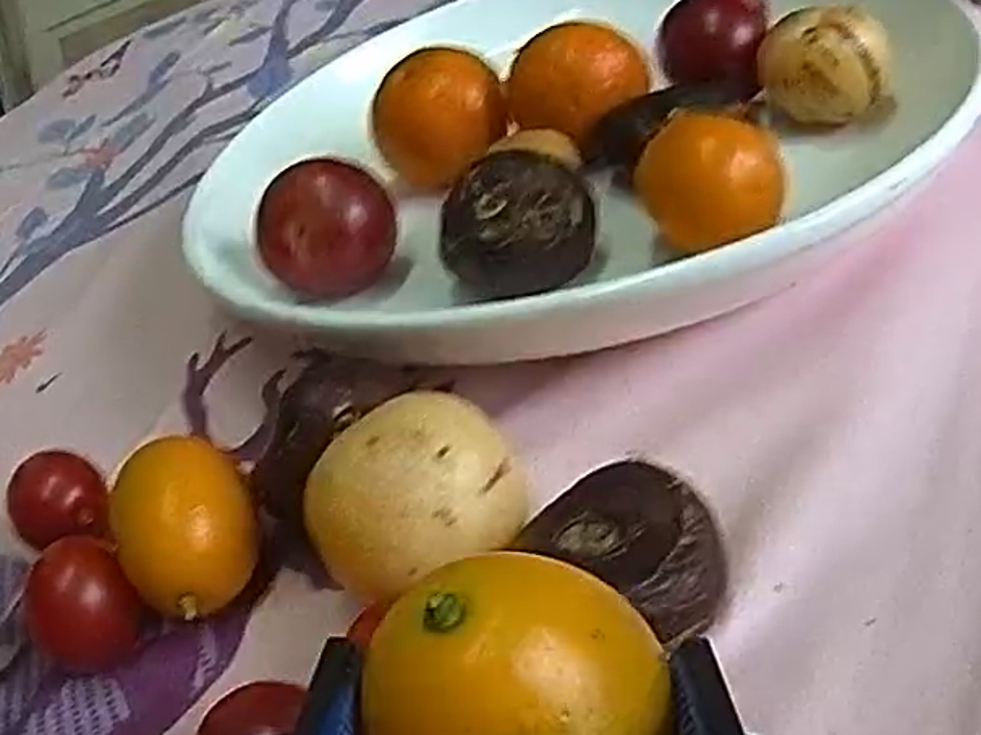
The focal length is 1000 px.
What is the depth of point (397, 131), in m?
0.307
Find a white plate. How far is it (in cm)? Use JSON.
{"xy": [933, 54], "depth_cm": 27.3}
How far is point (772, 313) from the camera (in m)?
0.237
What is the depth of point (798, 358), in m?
0.224
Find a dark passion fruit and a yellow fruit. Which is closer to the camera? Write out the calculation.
Dark passion fruit: at (518, 220), depth ≈ 24.7 cm
Yellow fruit: at (510, 674), depth ≈ 10.2 cm
Compare the depths: 10.2 < 24.7
Closer to the camera: yellow fruit
